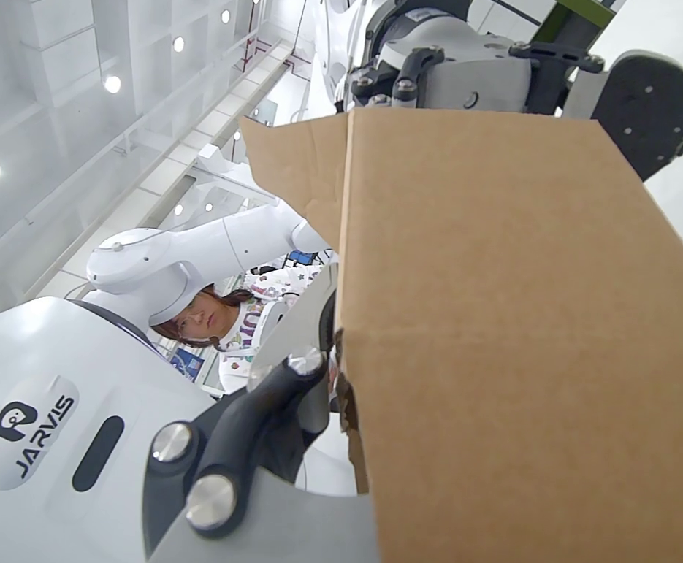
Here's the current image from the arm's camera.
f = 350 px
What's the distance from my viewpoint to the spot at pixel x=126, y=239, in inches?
Around 19.5in.
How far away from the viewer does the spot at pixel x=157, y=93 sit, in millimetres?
Around 5260mm.
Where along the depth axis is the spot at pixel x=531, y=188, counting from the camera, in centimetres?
Around 8.0cm.
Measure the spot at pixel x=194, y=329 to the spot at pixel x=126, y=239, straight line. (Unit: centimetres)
Around 52.2cm.
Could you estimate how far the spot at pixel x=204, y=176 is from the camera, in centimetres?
Around 572.6cm.
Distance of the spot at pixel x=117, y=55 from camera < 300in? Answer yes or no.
Yes.
